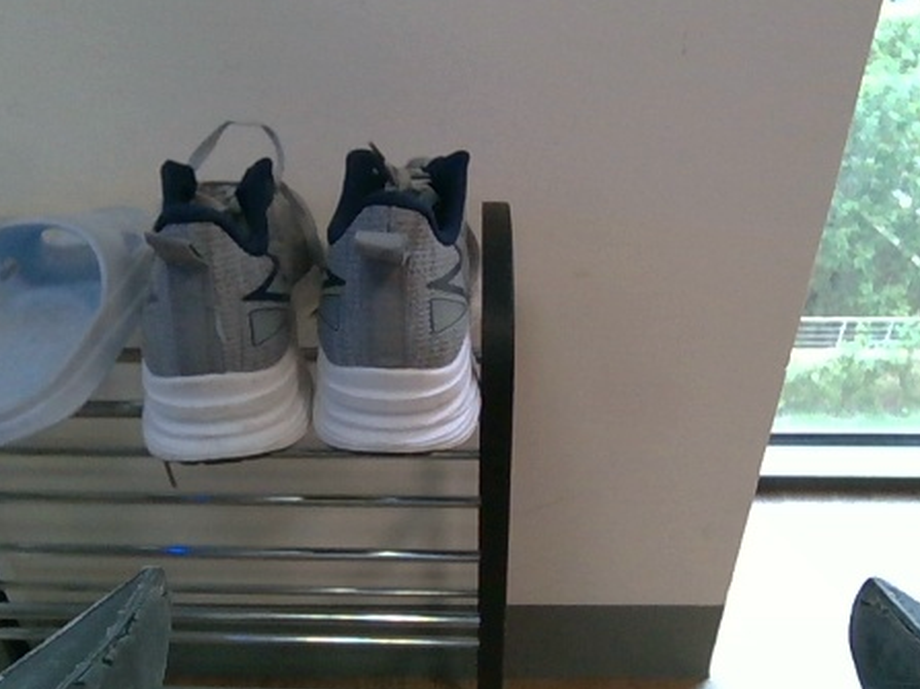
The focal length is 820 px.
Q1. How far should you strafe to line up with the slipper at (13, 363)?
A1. About 0.218m to the left.

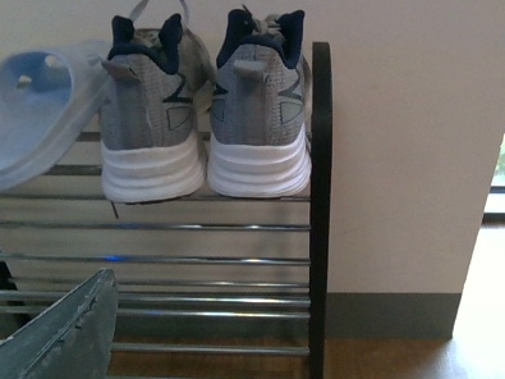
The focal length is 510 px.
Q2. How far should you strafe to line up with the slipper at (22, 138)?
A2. About 0.202m to the left.

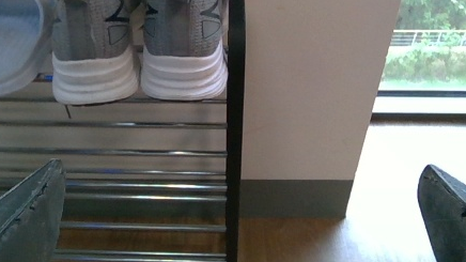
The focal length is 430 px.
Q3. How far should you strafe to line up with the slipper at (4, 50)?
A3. About 0.206m to the left.

